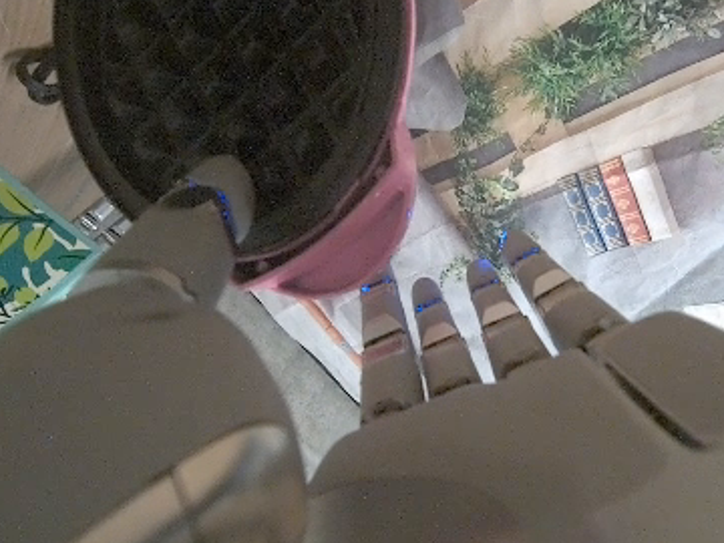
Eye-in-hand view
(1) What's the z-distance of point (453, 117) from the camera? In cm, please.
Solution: 66.0 centimetres
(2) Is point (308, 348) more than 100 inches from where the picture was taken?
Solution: no
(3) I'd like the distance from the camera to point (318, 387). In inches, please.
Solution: 47.5 inches
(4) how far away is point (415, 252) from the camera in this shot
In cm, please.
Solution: 88.7 centimetres
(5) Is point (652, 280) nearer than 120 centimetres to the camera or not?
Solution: yes
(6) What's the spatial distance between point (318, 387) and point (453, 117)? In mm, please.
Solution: 771 millimetres
